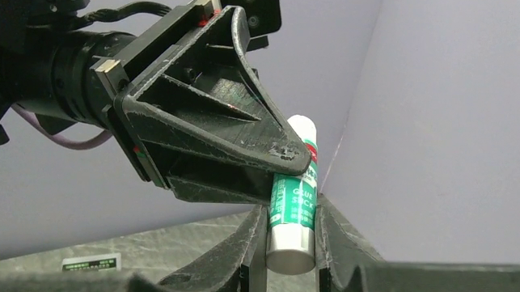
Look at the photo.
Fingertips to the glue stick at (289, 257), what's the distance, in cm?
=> Approximately 3.1 cm.
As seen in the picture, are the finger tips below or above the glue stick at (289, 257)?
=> Above.
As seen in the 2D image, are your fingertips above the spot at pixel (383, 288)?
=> Yes.
